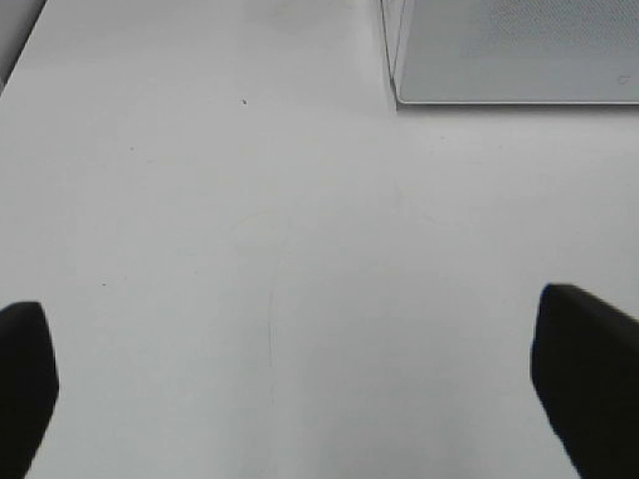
**how far away is point (580, 121) from point (209, 78)
(in cm)**
Roughly 32.0 cm.

**How far is point (209, 78) from me, looking through this camera (cm)?**
Looks like 55.2 cm.

**Compute the depth of point (249, 448) in camera coordinates. (in cm)**
The depth is 35.9 cm.

